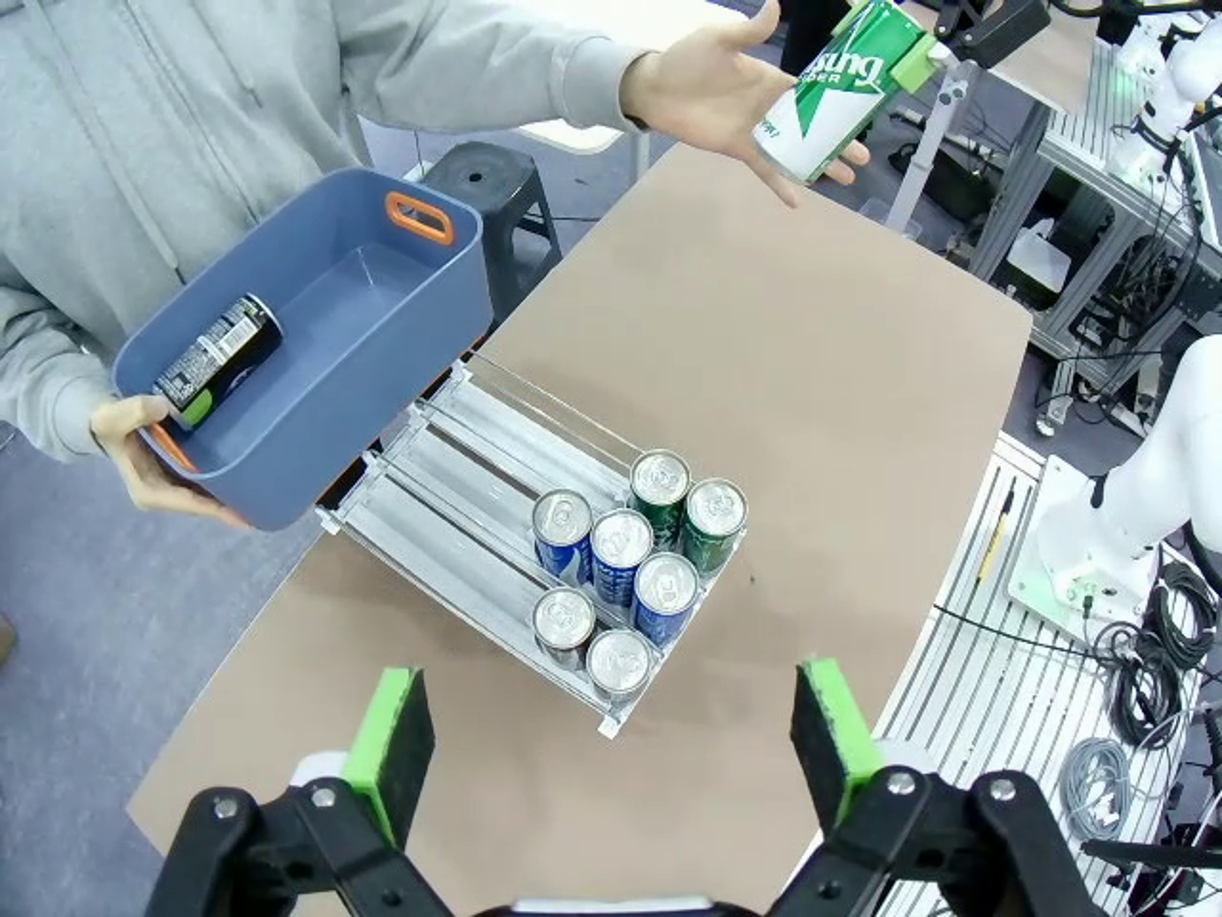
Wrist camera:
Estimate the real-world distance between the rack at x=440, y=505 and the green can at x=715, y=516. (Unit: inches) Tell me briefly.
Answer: Straight line: 12 in.
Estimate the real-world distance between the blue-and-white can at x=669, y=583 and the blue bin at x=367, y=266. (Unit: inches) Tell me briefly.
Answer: Straight line: 16 in.
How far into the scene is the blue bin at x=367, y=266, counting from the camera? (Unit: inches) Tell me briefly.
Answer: The camera is 24 in from the blue bin at x=367, y=266.
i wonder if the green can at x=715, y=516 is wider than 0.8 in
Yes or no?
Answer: Yes.
